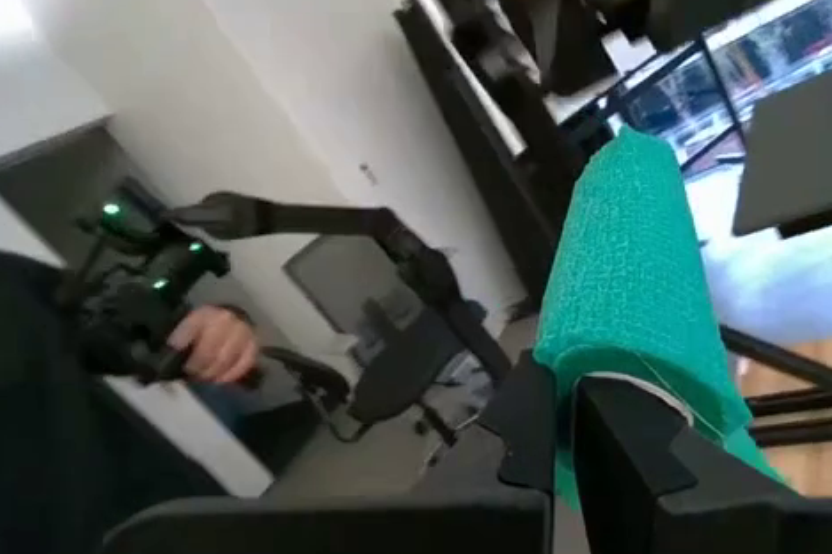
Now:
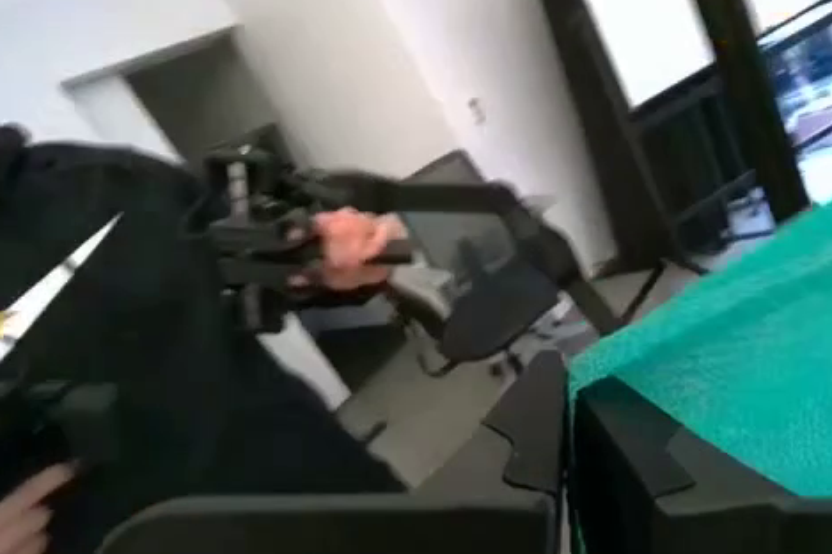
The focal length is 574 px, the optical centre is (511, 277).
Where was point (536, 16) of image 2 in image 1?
[415, 80]
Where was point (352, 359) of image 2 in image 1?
[274, 448]
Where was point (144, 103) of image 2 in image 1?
[13, 206]
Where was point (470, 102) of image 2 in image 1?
[362, 166]
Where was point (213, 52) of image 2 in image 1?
[86, 145]
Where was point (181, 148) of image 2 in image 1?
[59, 246]
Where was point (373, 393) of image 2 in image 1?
[293, 475]
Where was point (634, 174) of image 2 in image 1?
[528, 217]
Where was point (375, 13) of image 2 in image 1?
[252, 91]
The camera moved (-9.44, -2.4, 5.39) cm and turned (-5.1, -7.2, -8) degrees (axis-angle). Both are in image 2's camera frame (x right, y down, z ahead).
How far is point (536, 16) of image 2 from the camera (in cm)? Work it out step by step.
Same point in image 1: (415, 80)
Lens distortion: small
With the camera's turn undone = (415, 80) rotated by (5.1, 7.2, 8) degrees = (518, 17)
Shift in x = 518 − 536 = -18 px
Pixels from centre = 518 − 511 = 7 px
Depth = (focal length × move right − pixels from centre × move ahead) ÷ shift = (574 × (-9.44) − 7 × 5.39) ÷ (-18) = (-5418.56 − 37.73) ÷ (-18) = -5456.29 ÷ (-18) = 303.1 cm
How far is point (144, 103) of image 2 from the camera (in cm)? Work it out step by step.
Same point in image 1: (13, 206)
Lens distortion: small
With the camera's turn undone = (13, 206) rotated by (5.1, 7.2, 8) degrees = (136, 103)
Shift in x = 136 − 144 = -8 px, too small to triangulate
Depth ≈ 300.2 cm
